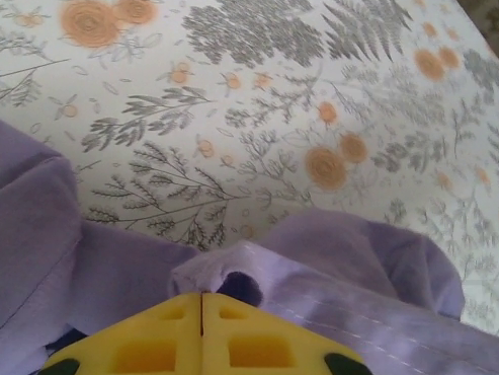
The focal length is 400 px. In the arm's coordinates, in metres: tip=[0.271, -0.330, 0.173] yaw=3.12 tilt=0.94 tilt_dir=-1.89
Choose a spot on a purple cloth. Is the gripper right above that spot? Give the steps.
Purple cloth: at (20, 273)
Where the gripper would land: (102, 333)
Error right in the picture: about -0.046 m
Error up in the picture: about 0.023 m
Picture right, in the arm's axes = (cos(yaw), sin(yaw)) = (cos(3.12), sin(3.12)) = (-1.000, 0.022)
Picture up, in the arm's axes = (-sin(yaw), cos(yaw)) = (-0.022, -1.000)
Move = error right * picture right + error up * picture up = -0.046 * (-1.000, 0.022) + 0.023 * (-0.022, -1.000) = (0.045, -0.024) m
New position = tip + move = (0.271, -0.330) + (0.045, -0.024) = (0.316, -0.354) m
Distance to move = sqrt(0.045^2 + (-0.024)^2) = 0.051 m
Lined up (within 0.02 m)? 0.051 >= 0.02, so no
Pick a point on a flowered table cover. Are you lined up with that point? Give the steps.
Flowered table cover: at (229, 78)
Where the gripper would land: (102, 333)
Error right in the picture: about 0.086 m
Error up in the picture: about 0.195 m
Picture right, in the arm's axes = (cos(yaw), sin(yaw)) = (cos(3.12), sin(3.12)) = (-1.000, 0.022)
Picture up, in the arm's axes = (-sin(yaw), cos(yaw)) = (-0.022, -1.000)
Move = error right * picture right + error up * picture up = 0.086 * (-1.000, 0.022) + 0.195 * (-0.022, -1.000) = (-0.090, -0.193) m
New position = tip + move = (0.271, -0.330) + (-0.090, -0.193) = (0.181, -0.523) m
Distance to move = sqrt((-0.090)^2 + (-0.193)^2) = 0.213 m
Lined up (within 0.02 m)? 0.213 >= 0.02, so no
